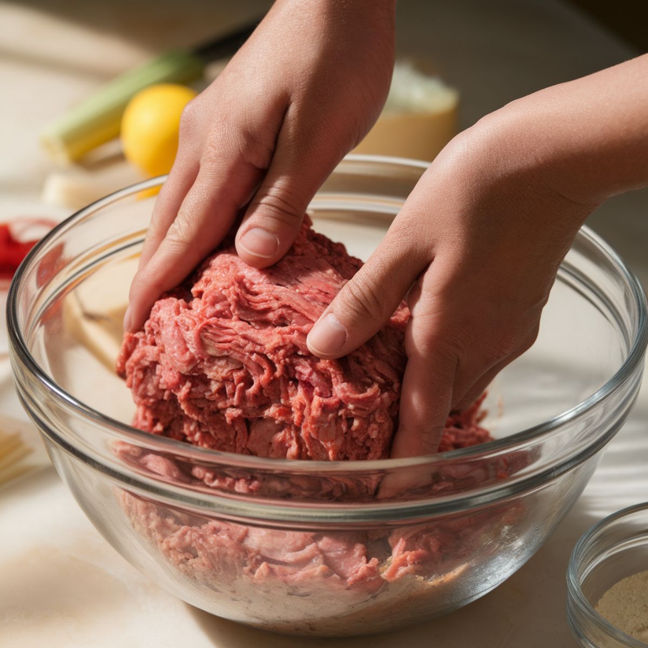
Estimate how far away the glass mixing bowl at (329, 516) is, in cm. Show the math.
Edge pixels: (7, 337), (647, 337)
Physical span: about 23.9 cm
Span in pixels = 647 - 7 = 640 px
Focal length: about 2040 px
Depth = focal length * physical span / span in pixels = 2040 * 23.9 / 640 = 76.2 cm
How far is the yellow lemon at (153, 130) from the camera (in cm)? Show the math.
Edge pixels: (175, 84), (145, 177)
Physical span: about 5.2 cm
Span in pixels = sqrt((175 - 145)^2 + (177 - 84)^2) = 98 px
Depth = focal length * physical span / span in pixels = 2040 * 5.2 / 98 = 108.2 cm
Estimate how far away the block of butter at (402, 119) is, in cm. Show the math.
Edge pixels: (410, 62), (365, 155)
Physical span: about 5.4 cm
Span in pixels = sqrt((410 - 365)^2 + (155 - 62)^2) = 103 px
Depth = focal length * physical span / span in pixels = 2040 * 5.4 / 103 = 107.0 cm
